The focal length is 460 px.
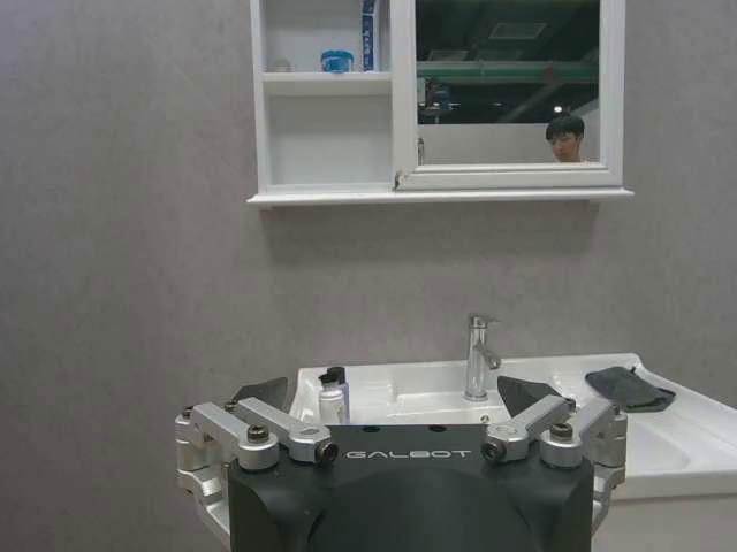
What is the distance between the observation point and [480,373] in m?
0.981

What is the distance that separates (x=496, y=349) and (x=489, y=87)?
575mm

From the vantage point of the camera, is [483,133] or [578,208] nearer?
[483,133]

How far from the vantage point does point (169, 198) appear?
1.001 meters

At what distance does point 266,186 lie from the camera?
0.912 metres

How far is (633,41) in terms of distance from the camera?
39.87 inches

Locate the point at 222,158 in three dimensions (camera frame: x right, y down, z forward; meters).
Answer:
(-0.327, -0.275, 1.002)

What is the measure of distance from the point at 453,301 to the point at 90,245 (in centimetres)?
82.3

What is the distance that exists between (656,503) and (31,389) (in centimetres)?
122.9

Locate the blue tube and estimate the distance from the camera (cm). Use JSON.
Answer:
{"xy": [369, 35], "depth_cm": 95.6}

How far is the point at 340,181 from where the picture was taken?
1011mm

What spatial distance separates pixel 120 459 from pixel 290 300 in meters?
0.544

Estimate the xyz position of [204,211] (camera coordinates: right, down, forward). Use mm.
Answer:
(-369, -158, 1006)

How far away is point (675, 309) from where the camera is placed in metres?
1.077

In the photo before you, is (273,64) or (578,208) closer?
(273,64)

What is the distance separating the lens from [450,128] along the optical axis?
3.060 feet

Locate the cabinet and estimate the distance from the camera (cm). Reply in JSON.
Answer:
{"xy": [328, 84], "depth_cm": 93.5}

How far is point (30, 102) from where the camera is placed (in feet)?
3.176
